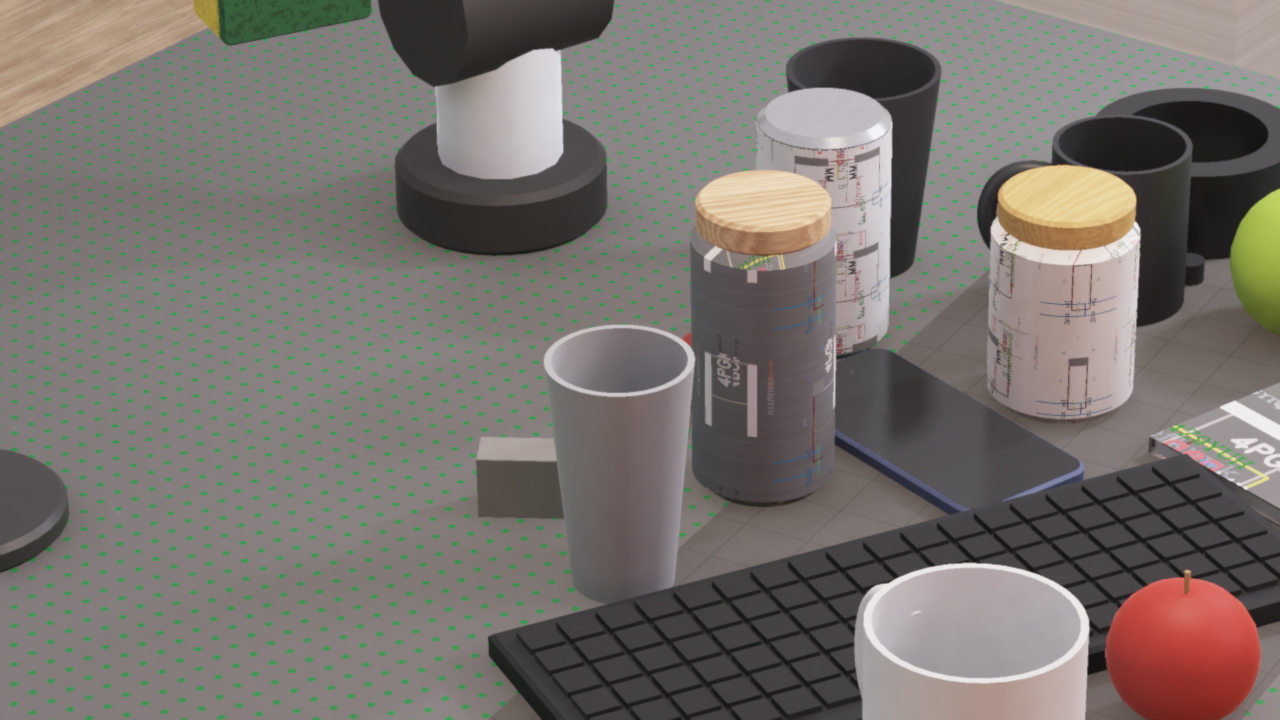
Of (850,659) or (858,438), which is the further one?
(858,438)

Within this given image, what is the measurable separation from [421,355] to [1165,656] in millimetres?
488

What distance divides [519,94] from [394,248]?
0.352 feet

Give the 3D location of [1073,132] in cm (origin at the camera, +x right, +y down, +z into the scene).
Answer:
(21.9, -11.5, 207.7)

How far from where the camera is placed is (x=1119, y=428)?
197.4cm

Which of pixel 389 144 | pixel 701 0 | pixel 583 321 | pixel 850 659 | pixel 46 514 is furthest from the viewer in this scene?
pixel 701 0

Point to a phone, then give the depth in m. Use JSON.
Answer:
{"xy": [939, 436], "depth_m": 1.953}

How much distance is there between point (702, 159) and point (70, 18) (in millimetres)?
2310

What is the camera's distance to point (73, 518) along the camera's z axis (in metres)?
1.91

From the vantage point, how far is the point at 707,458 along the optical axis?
6.263 feet

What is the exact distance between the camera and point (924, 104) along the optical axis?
2.07 metres

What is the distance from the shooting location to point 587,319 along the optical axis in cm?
208.1

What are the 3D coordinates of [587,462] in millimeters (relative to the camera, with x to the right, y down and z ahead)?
(-23, 45, 1800)

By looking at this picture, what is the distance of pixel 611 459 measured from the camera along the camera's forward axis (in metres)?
1.79

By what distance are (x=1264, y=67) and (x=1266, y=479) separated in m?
1.73

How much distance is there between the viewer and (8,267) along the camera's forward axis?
7.027 ft

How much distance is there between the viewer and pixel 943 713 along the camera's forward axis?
1589 mm

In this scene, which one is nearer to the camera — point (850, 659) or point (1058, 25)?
point (850, 659)

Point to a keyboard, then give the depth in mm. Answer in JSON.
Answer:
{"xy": [813, 598], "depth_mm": 1809}
